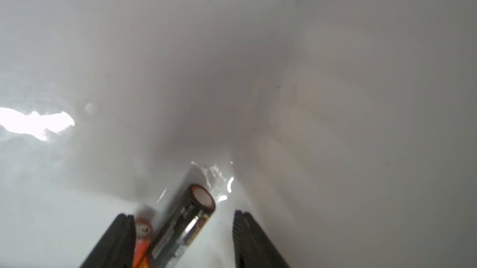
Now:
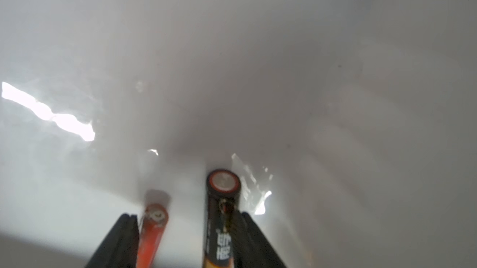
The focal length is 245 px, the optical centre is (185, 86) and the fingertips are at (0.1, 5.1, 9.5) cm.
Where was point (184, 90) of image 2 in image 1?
[135, 109]
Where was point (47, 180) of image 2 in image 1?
out of view
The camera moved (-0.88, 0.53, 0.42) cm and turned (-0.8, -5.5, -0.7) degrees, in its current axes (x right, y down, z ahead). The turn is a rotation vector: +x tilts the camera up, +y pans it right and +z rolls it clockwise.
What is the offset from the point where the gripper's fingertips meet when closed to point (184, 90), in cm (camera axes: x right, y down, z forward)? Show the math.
Same point in image 1: (135, 109)
Lens distortion: small
Without the rotation = (135, 109) rotated by (0.8, 5.5, 0.7) degrees = (159, 105)
Shift in x = 159 - 184 = -25 px
Pixels from centre = 159 - 185 = -26 px
Depth = (focal length · move right - pixels from centre · move ahead) / shift = (245 · (-0.88) - (-26) · 0.42) / (-25) = (-215.6 - (-10.92)) / (-25) = -204.68 / (-25) = 8.2 cm
Right of the camera = (x - centre x) · depth / focal length = (184 - 185) · 8.2 / 245 = 0.0 cm
Down from the camera = (y - centre y) · depth / focal length = (90 - 86) · 8.2 / 245 = 0.1 cm
Offset = (right, down, depth) - fingertips = (0.0, 0.1, 8.2) - (0.1, 5.1, 9.5) = (-0.1, -5.0, -1.3) cm
Is that point where the fingertips would close? no
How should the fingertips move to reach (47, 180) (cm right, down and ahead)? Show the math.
Same point in image 1: out of view, so can't triangulate
Depth ≈ 9.6 cm
Right of the camera ≈ -5.4 cm
Down from the camera ≈ 3.4 cm
Offset = (right, down, depth) - fingertips = (-5.4, 3.4, 9.6) - (0.1, 5.1, 9.5) = (-5.5, -1.7, 0.1) cm
Is that point where the fingertips would close? no
